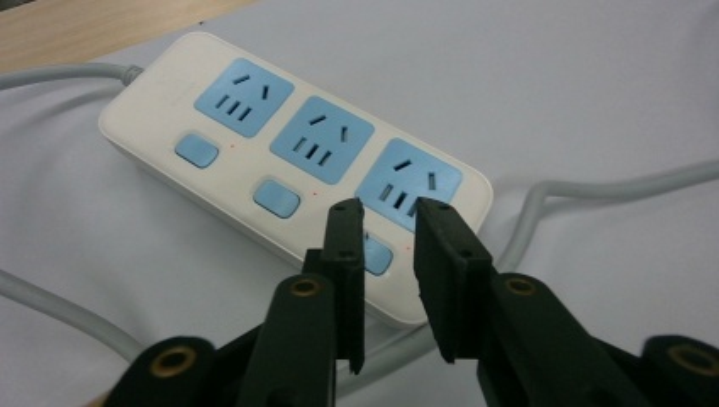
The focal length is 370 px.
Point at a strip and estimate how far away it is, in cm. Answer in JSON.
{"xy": [289, 170], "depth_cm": 15.0}
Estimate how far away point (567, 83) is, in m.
0.206
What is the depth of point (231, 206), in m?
0.145
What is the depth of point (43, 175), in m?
0.180
